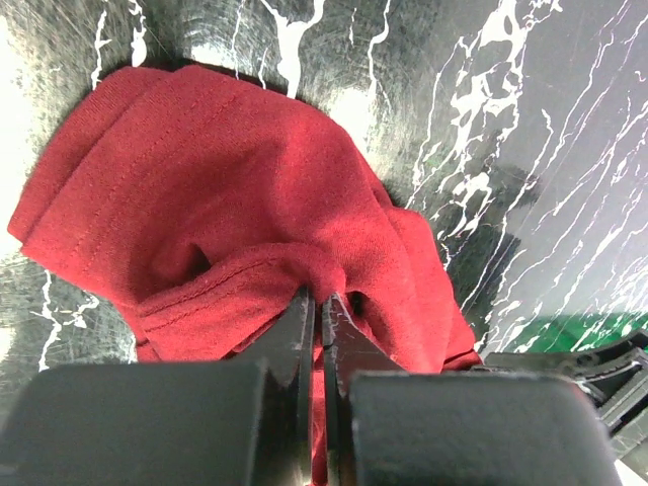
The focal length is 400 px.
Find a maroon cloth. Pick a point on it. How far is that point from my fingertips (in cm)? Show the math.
Where the fingertips would meet: at (320, 298), depth: about 14.9 cm
Maroon cloth: at (192, 194), depth: about 14.5 cm
Ahead = object depth - fingertip depth = 14.5 - 14.9 = -0.4 cm
Right of the fingertips: about -4.7 cm
Down from the fingertips: about -3.8 cm
Total distance = sqrt(ahead^2 + right^2 + down^2) = sqrt((-0.4)^2 + (-4.7)^2 + (-3.8)^2) = 6.1 cm
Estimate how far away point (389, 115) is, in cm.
17.7
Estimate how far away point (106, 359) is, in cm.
19.1
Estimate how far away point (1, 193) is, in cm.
13.3
